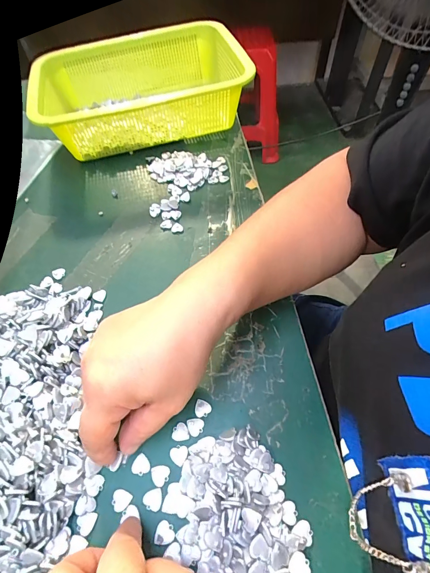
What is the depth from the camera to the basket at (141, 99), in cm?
42.8
